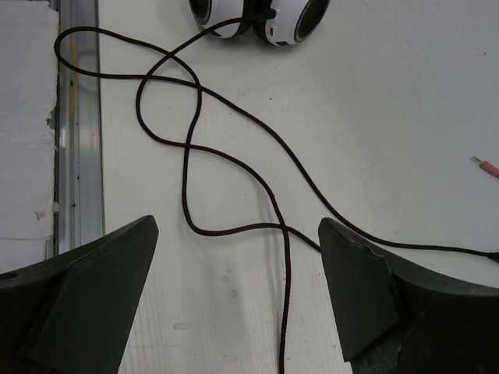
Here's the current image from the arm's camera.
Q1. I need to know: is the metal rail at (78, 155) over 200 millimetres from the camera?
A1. yes

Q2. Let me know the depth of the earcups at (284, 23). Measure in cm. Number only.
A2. 33.3

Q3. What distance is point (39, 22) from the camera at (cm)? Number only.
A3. 34.3

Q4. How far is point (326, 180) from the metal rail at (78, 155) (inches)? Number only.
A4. 9.9

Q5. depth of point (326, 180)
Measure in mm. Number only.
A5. 327

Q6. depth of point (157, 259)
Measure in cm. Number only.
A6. 27.1

